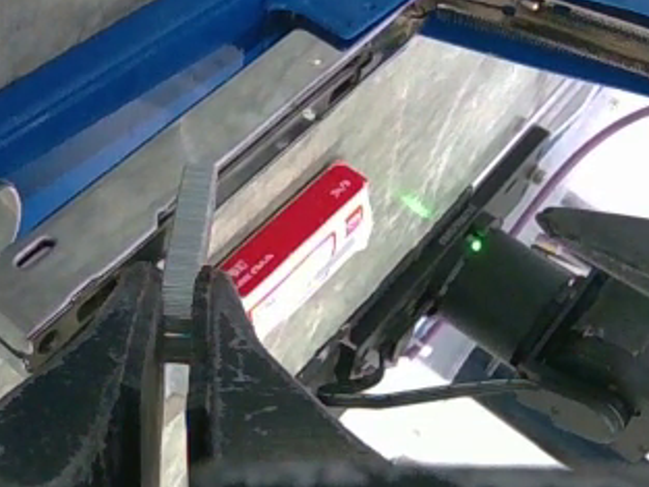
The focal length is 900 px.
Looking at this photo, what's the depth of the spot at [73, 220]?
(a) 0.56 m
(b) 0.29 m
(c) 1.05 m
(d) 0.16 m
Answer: (d) 0.16 m
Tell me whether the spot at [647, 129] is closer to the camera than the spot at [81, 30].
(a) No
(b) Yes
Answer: (a) No
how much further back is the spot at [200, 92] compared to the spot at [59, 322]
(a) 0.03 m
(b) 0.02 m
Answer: (a) 0.03 m
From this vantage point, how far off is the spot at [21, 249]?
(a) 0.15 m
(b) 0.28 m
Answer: (a) 0.15 m
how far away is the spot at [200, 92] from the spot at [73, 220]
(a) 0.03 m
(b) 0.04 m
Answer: (b) 0.04 m
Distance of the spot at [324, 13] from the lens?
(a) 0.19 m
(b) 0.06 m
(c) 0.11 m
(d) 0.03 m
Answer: (a) 0.19 m
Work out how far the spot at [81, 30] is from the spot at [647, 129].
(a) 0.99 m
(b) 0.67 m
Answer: (b) 0.67 m
